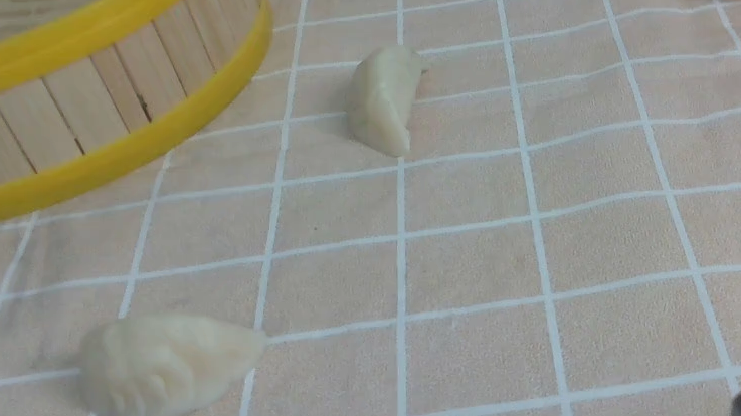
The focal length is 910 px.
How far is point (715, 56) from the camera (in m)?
0.378
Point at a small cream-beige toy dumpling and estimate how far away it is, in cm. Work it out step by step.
Position in the image: (160, 361)
Edges: (80, 379), (260, 353)
Apparent size = √((260 - 80)² + (379 - 353)²) = 182 px
Actual size ≈ 5.4 cm
Depth = focal length · actual size / apparent size = 910 · 5.4 / 182 = 27.0 cm
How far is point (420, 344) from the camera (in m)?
0.288
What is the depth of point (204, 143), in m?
0.382
